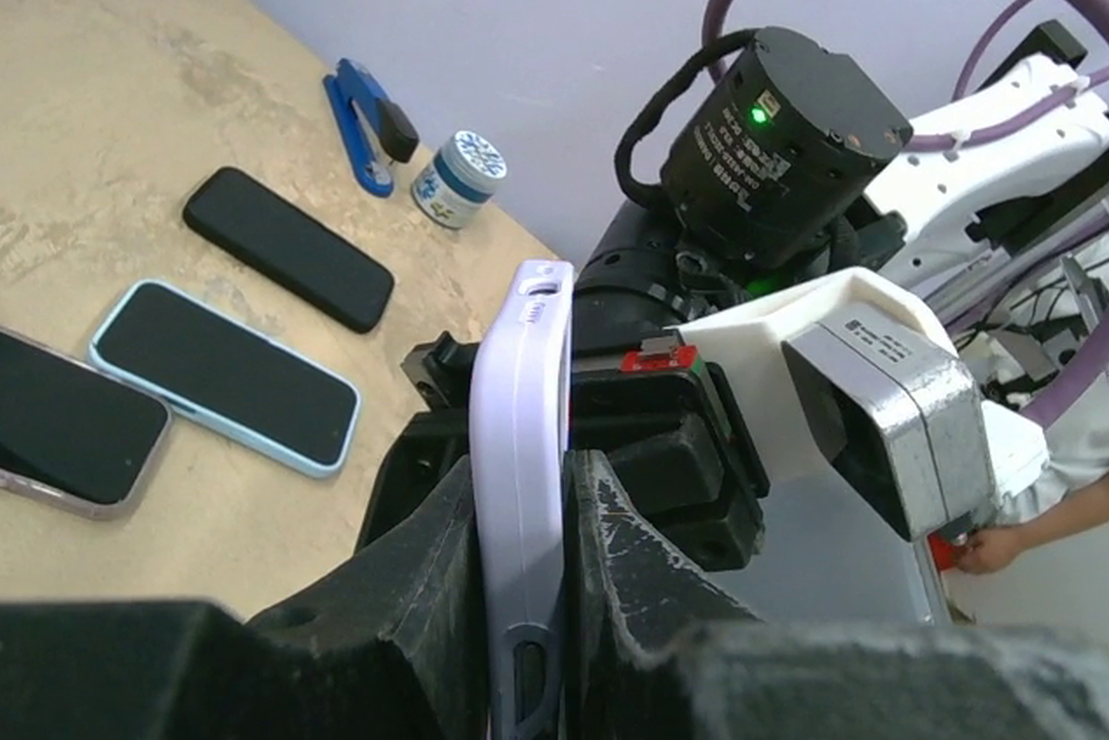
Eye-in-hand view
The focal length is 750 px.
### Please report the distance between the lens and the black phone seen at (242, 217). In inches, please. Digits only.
20.6

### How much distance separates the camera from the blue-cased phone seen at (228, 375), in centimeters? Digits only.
43.8

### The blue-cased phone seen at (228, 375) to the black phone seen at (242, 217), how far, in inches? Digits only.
5.5

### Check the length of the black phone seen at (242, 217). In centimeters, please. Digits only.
14.8

